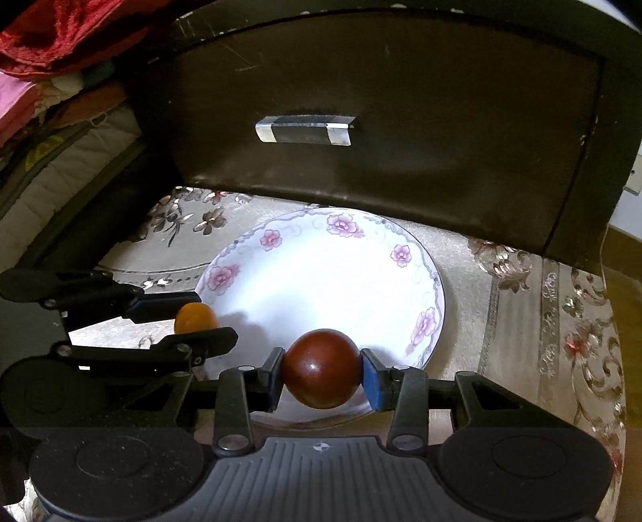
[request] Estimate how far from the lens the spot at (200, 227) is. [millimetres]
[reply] 319 mm
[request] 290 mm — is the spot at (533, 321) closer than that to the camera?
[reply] yes
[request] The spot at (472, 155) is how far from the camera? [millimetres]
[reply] 189 mm
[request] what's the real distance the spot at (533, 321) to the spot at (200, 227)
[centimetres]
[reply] 34.5 cm
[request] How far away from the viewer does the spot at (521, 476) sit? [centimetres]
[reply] 3.8 cm
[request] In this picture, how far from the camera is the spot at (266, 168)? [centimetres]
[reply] 29.4 cm
